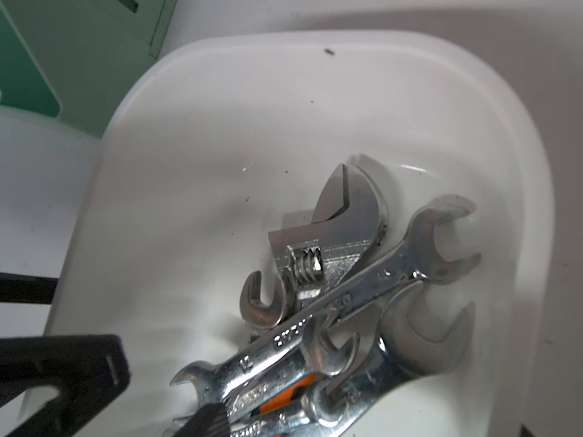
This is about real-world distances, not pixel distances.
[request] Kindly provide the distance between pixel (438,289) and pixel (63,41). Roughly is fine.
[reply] roughly 231 mm
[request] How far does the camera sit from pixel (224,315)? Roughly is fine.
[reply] roughly 171 mm
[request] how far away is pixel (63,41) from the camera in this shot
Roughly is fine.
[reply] roughly 211 mm
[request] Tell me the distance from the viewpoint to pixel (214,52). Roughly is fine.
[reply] roughly 127 mm
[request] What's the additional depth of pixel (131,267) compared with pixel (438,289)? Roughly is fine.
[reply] roughly 37 mm
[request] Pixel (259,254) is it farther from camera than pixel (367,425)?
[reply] yes
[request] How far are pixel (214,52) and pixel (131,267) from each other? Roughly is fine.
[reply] roughly 92 mm
